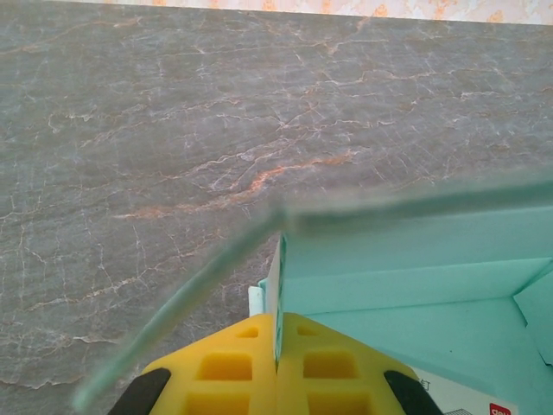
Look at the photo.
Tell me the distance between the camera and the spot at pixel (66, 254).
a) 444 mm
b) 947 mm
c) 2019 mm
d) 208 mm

d

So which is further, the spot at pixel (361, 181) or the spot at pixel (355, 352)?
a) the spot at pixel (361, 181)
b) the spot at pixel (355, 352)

a

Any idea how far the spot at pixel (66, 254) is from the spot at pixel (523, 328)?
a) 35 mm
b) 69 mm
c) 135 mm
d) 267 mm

d

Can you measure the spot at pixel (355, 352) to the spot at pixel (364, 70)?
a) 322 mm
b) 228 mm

a

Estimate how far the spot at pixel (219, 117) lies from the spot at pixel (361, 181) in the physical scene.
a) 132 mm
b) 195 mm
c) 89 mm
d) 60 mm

a

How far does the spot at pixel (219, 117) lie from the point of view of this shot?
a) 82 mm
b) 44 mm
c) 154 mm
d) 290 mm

d

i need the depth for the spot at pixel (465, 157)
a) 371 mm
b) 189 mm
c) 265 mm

c

